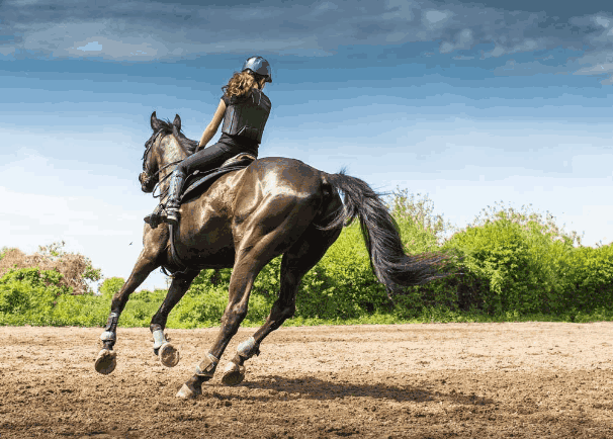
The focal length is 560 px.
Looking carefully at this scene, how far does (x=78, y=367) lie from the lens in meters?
7.65

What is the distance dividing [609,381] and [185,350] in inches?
258

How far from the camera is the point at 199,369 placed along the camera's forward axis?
5387mm

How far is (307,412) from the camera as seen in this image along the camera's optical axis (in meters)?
5.02

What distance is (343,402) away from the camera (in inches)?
215

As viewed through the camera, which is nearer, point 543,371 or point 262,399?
point 262,399

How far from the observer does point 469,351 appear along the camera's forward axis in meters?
10.2

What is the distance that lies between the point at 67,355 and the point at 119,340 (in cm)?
257

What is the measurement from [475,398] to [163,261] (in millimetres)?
3663

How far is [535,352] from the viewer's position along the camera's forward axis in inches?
397

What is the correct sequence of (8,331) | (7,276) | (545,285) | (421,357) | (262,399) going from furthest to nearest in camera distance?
(545,285) > (7,276) > (8,331) > (421,357) > (262,399)

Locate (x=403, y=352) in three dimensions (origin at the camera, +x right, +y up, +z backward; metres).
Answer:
(1.70, -2.34, -9.90)

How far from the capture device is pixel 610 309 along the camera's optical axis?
22047 millimetres

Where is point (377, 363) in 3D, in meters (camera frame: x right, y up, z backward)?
(1.08, -2.19, -8.55)

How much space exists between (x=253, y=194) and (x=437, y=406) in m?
2.71

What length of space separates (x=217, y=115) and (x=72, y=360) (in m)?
4.59

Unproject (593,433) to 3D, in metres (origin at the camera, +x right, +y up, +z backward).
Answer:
(2.28, -1.70, -4.48)

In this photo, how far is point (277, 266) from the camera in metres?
16.5

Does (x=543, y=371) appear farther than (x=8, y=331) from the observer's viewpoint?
No

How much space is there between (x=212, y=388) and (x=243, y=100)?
308 centimetres

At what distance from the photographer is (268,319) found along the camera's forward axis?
6.17 meters

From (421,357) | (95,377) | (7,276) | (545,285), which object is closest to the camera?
(95,377)

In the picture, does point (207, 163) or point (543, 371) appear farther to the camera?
point (543, 371)
